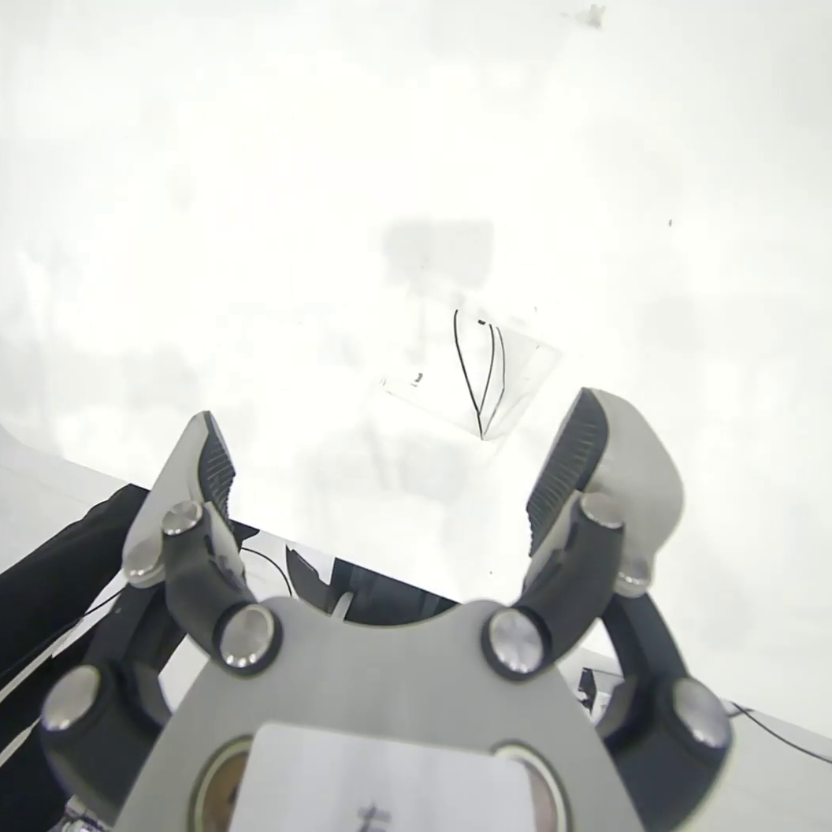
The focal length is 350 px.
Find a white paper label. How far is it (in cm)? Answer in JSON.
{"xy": [307, 778], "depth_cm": 4.5}
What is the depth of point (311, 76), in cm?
20.4
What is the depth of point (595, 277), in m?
0.206
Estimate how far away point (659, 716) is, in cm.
5.8
